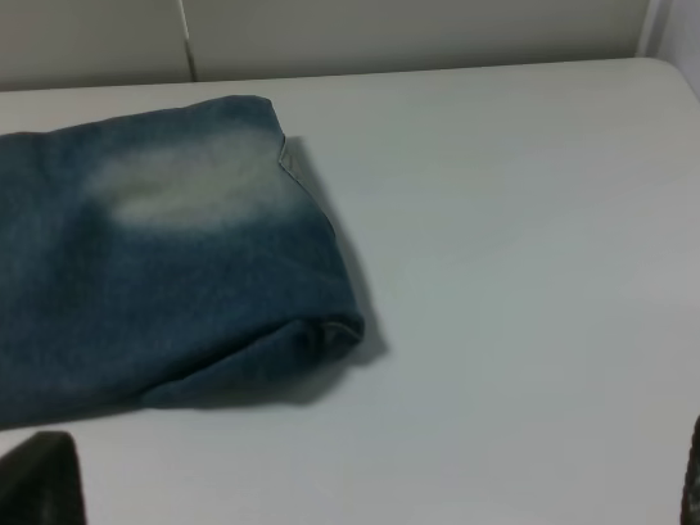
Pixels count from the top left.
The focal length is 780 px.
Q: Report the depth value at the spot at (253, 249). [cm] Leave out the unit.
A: 50.2
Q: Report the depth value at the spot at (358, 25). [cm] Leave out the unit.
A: 74.1
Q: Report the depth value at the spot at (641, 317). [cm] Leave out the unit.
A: 50.1
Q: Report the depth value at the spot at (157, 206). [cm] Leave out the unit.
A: 52.6
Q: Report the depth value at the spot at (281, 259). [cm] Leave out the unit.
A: 49.4
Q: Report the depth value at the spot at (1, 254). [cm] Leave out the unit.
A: 48.3
